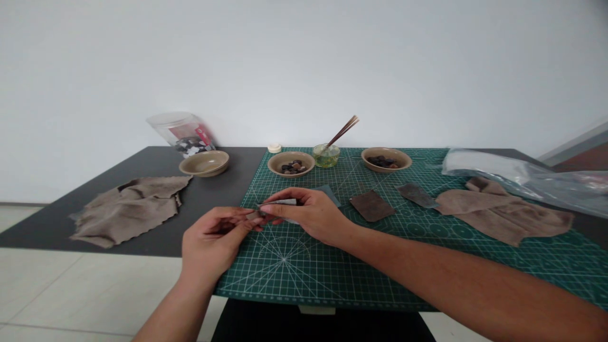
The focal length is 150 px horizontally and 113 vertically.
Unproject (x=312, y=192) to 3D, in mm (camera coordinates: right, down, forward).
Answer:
(16, 41, 220)

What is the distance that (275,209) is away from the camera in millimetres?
201

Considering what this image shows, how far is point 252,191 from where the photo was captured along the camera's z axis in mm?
340

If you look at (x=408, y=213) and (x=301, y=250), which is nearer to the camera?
(x=301, y=250)

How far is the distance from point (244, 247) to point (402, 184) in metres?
0.365

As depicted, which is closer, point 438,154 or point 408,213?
point 408,213

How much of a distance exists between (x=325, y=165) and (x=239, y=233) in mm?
272

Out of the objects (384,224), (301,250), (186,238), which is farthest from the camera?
(384,224)

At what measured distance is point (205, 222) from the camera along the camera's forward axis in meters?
0.183

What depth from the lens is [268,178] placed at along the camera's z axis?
0.373 m

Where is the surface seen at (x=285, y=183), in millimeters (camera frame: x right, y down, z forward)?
(-40, 37, 359)

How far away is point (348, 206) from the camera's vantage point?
0.297 m

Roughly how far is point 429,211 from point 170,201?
1.709ft

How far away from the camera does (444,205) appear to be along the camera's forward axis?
274mm

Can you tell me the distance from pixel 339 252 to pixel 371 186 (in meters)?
0.195

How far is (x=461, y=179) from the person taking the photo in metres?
0.351

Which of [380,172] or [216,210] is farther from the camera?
[380,172]

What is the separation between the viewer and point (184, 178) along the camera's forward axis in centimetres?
38.1

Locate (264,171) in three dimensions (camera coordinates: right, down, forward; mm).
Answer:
(-98, -1, 395)

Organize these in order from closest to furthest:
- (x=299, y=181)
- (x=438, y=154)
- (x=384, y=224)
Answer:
(x=384, y=224) < (x=299, y=181) < (x=438, y=154)

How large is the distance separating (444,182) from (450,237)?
0.573 feet

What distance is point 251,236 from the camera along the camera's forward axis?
255 mm

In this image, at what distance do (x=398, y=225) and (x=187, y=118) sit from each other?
0.568m
